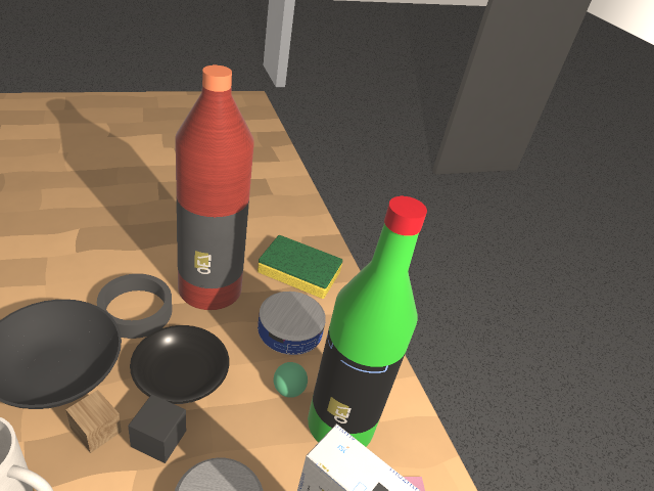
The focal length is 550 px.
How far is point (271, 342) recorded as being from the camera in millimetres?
678

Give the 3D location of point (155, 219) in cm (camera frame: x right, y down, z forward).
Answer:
(-27.0, -4.1, 85.0)

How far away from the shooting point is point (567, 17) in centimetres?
242.1

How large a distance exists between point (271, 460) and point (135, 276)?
0.993 feet

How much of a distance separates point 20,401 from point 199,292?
0.24 m

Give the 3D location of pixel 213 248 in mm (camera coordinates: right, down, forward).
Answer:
(-137, 3, 655)

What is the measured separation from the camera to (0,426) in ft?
1.56

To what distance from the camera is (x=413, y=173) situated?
108.09 inches

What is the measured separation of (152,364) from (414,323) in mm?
322

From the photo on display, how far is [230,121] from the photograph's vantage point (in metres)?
0.58

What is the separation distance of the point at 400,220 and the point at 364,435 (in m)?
0.27

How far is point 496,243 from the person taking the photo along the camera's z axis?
2.39 m

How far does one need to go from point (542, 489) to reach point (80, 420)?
1387 mm

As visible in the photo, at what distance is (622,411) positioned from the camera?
1.80 m

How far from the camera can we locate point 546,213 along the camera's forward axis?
8.678ft

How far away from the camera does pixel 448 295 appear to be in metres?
2.09

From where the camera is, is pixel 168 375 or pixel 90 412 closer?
pixel 90 412

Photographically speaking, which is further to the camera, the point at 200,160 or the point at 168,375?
the point at 168,375

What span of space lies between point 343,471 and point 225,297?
1.221 ft

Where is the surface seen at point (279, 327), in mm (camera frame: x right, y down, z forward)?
(-59, 101, 673)
